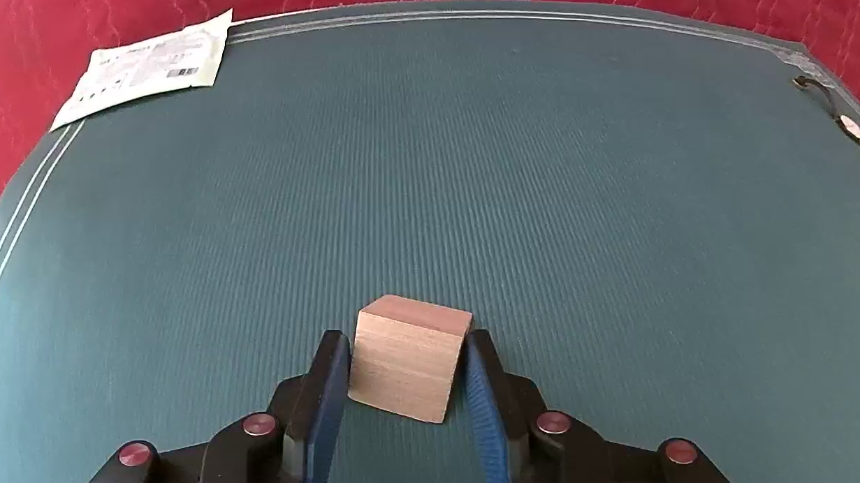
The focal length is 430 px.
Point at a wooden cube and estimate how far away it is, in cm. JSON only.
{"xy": [406, 343], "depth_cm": 11.8}
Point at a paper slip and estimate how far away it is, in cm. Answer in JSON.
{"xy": [184, 59], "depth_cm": 26.3}
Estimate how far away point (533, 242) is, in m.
0.16
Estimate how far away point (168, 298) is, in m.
0.15
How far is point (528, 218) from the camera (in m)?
0.17
